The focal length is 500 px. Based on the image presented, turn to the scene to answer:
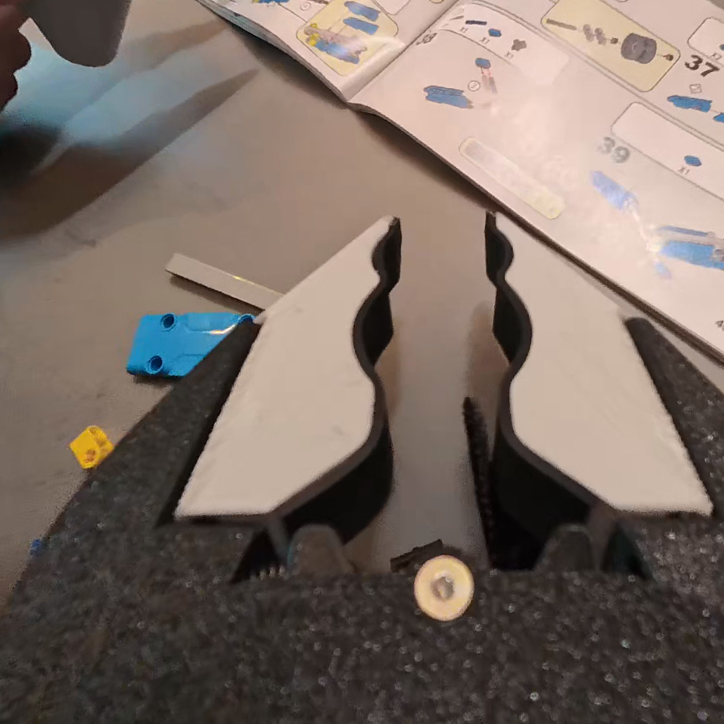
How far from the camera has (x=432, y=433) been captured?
170mm

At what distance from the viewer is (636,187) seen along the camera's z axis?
0.523 ft

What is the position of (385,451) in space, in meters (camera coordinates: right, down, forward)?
(0.004, 0.012, 0.078)

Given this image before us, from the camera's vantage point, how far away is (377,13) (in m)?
0.20

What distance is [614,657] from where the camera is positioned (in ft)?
0.16

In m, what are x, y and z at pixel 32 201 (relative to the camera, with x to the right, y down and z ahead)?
(-0.150, -0.080, 0.253)

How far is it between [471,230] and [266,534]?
14.2 cm

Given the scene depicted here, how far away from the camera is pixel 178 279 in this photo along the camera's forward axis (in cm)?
21.7

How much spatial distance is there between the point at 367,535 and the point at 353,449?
0.339 feet

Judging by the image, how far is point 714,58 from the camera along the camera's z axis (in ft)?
0.52

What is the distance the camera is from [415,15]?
0.666ft

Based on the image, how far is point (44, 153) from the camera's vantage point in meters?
0.26

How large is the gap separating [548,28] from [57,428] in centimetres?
24.8

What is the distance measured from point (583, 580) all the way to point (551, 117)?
0.571 feet

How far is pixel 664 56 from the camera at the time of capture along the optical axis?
162mm

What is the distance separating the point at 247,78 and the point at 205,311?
0.12 metres

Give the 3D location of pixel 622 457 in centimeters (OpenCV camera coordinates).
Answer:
(3.7, 1.3, 6.7)

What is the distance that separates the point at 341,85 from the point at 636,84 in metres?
0.12
